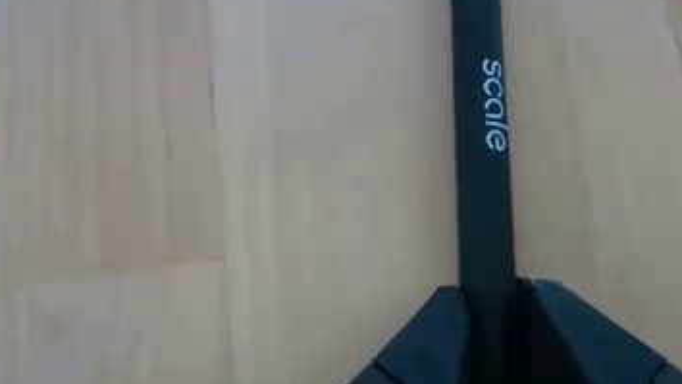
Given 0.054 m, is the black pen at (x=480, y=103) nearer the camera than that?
No
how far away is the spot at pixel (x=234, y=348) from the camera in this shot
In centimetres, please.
Approximately 10.4 cm.
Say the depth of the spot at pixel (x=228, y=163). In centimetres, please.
11.4 cm or so.
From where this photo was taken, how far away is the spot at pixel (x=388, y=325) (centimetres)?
Approximately 10.3 cm.
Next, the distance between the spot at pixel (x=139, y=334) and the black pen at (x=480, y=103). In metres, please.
About 0.069 m.
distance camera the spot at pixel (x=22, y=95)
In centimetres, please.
Approximately 12.2 cm.
